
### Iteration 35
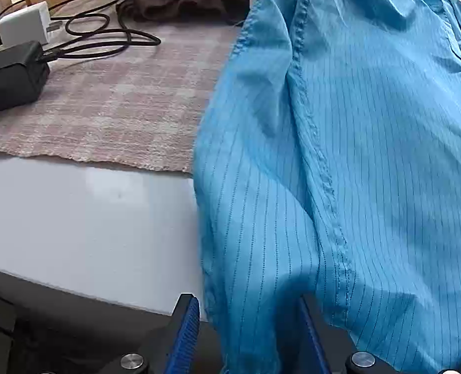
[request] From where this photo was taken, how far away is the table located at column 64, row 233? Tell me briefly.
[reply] 146mm or so.
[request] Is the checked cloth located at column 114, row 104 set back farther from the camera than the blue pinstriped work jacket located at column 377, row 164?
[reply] yes
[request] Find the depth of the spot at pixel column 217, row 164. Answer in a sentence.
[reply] It's 131mm away.

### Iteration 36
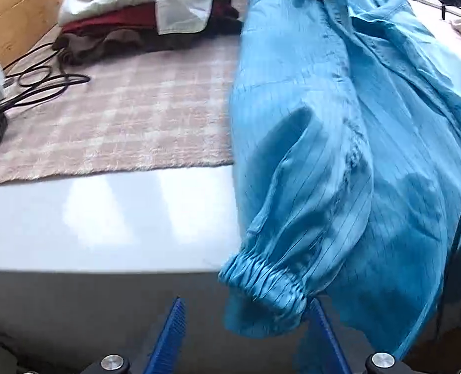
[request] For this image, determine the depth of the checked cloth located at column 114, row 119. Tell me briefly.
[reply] 244mm from the camera.

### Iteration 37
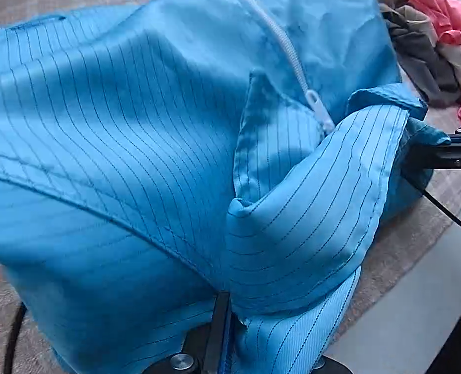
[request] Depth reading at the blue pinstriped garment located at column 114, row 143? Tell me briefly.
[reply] Around 112mm.
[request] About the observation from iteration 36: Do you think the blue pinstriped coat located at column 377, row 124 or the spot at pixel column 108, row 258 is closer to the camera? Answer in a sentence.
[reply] The spot at pixel column 108, row 258 is closest.
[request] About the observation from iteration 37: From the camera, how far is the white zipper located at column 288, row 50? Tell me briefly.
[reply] Depth: 152mm.

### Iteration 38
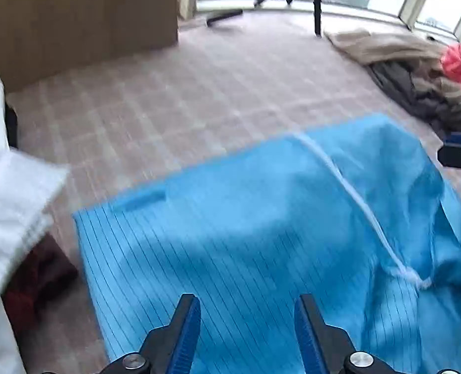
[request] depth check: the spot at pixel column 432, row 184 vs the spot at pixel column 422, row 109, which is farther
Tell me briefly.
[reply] The spot at pixel column 422, row 109.
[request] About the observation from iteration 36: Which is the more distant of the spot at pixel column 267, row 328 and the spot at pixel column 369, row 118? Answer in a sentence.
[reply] It's the spot at pixel column 369, row 118.
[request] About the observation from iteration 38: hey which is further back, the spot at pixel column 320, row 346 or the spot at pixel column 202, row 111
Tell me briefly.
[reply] Probably the spot at pixel column 202, row 111.

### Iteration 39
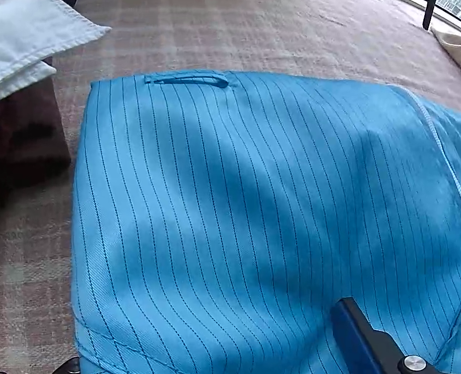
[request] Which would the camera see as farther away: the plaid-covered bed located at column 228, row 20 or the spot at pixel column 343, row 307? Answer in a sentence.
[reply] My answer is the plaid-covered bed located at column 228, row 20.
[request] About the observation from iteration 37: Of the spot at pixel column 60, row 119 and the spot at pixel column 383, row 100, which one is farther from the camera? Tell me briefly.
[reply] Looks like the spot at pixel column 383, row 100.
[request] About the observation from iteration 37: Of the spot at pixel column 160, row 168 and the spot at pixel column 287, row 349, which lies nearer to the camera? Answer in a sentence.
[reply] The spot at pixel column 287, row 349 is nearer.
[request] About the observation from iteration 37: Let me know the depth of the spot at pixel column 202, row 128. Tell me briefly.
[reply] Looks like 132mm.
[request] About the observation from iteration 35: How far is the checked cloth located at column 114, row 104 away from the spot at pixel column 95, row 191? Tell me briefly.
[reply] Close to 72mm.
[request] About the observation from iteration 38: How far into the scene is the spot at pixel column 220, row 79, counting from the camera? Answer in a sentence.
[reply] It's roughly 382mm from the lens.
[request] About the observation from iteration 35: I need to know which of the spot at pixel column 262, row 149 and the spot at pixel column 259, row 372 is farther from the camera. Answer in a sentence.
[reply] My answer is the spot at pixel column 262, row 149.
